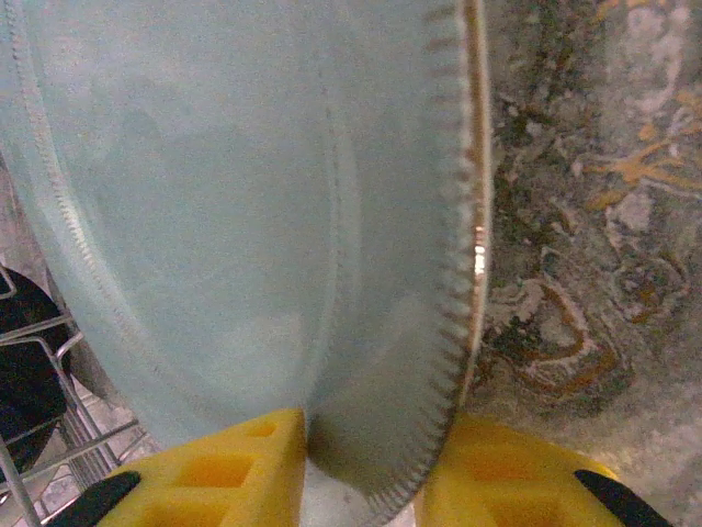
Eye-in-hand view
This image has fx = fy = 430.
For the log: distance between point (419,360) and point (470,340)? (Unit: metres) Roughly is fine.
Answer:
0.01 metres
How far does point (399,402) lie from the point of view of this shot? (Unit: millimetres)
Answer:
78 millimetres
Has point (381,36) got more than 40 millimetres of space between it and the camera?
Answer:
yes
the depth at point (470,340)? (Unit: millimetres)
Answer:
66 millimetres
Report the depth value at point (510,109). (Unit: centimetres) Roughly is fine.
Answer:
6 centimetres
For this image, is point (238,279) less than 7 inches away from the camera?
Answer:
yes
